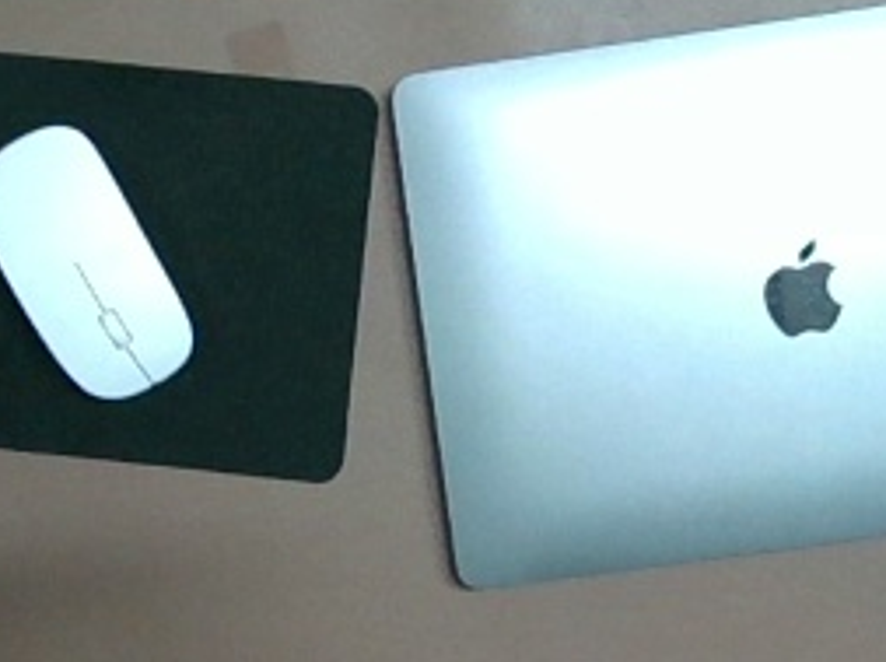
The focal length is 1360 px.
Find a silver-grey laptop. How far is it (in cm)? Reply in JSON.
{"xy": [824, 278], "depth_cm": 54.4}
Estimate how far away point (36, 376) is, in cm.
56.4
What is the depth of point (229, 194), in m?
0.551
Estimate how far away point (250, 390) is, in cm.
56.2
